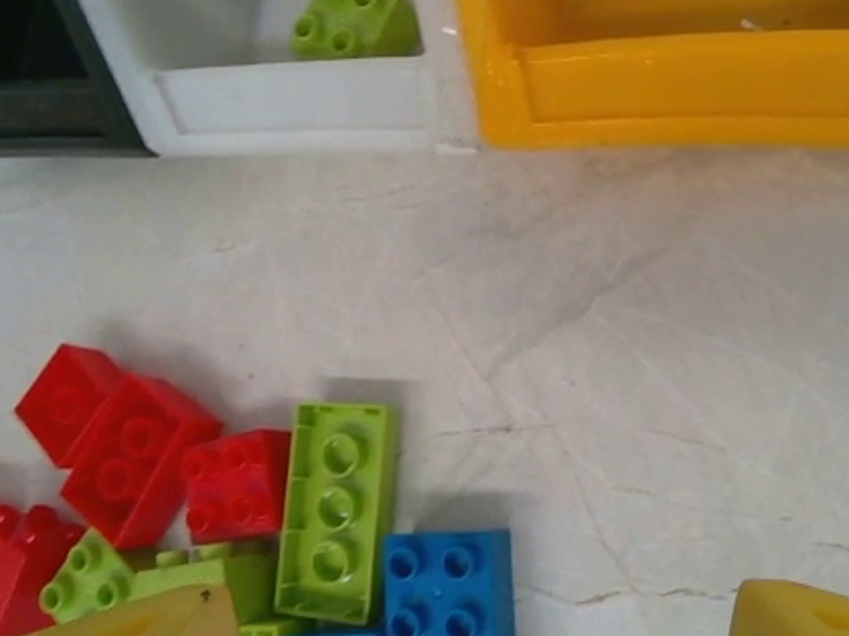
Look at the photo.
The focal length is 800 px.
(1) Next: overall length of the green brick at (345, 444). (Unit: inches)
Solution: 2.5 inches
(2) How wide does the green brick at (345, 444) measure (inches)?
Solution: 1.3 inches
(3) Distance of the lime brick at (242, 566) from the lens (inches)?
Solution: 9.3 inches
